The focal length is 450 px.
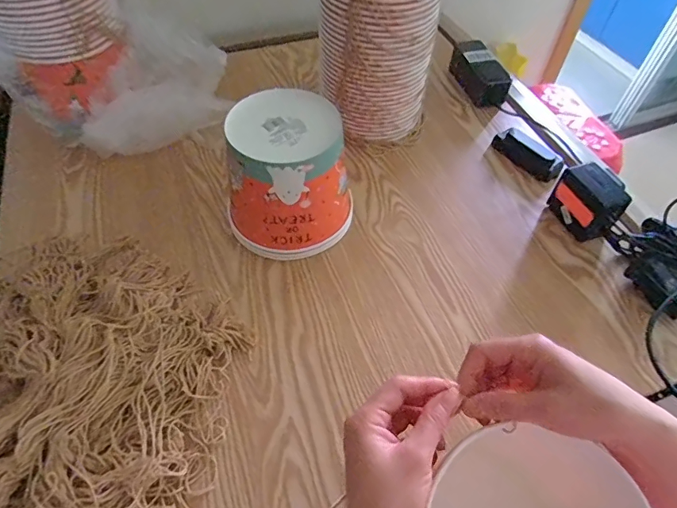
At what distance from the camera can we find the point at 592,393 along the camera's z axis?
0.29 m

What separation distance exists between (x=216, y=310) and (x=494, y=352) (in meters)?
0.32

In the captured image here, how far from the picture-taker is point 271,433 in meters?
0.44

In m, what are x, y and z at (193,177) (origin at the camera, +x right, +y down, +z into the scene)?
(-0.212, -0.112, 0.651)

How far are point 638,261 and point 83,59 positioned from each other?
774 mm

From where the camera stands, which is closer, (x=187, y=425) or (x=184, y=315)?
(x=187, y=425)

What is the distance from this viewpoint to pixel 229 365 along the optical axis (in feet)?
1.56

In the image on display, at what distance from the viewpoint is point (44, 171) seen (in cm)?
63.2

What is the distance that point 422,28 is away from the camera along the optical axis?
57.9cm

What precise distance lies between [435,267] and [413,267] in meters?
0.03

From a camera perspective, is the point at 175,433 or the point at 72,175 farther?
the point at 72,175

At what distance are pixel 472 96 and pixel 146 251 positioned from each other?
23.42 inches

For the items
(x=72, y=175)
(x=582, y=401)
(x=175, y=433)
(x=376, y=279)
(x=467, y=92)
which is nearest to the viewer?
(x=582, y=401)

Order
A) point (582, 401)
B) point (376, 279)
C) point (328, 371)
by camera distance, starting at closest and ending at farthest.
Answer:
1. point (582, 401)
2. point (328, 371)
3. point (376, 279)

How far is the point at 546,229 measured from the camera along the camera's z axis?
0.61 metres

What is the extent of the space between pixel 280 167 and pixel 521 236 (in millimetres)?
343

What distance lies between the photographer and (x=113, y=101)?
0.64m

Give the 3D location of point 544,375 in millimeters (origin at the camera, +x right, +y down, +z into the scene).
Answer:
(141, 82, 303)

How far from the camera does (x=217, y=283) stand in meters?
0.54

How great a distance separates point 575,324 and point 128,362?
492 mm

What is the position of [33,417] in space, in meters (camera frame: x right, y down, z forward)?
(-0.268, 0.143, 0.391)

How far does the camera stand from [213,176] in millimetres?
650

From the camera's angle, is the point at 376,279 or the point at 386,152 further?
the point at 386,152
